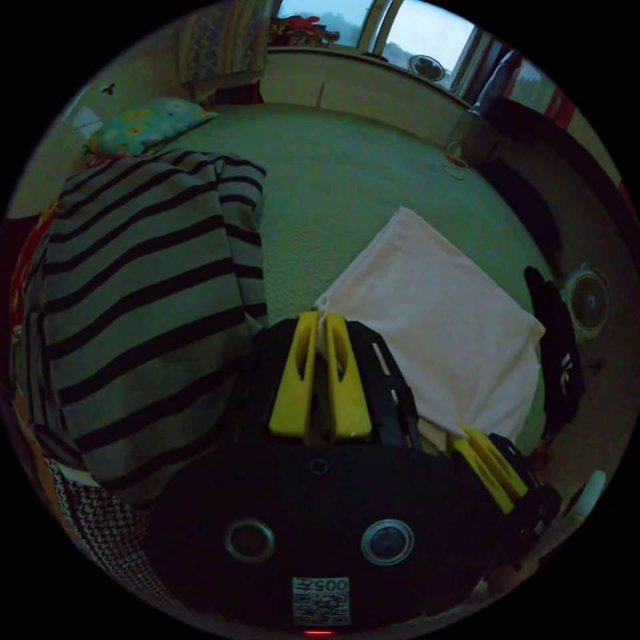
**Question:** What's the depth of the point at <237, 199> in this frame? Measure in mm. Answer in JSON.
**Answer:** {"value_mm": 176}

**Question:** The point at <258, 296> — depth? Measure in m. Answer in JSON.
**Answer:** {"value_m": 0.209}

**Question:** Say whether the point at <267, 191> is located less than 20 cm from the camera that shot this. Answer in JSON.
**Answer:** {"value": false}

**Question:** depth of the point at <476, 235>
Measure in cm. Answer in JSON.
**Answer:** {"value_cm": 39.8}

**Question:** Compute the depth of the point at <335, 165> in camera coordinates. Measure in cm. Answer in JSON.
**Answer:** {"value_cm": 37.7}

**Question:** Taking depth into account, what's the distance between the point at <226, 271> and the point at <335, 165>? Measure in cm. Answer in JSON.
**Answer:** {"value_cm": 44.4}

